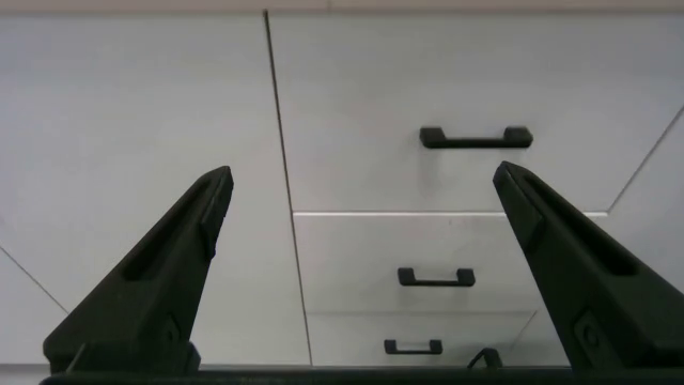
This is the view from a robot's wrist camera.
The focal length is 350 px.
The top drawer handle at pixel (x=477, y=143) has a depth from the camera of 31cm.
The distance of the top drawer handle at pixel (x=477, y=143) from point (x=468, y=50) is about 8cm.
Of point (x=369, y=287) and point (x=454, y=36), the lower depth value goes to point (x=454, y=36).
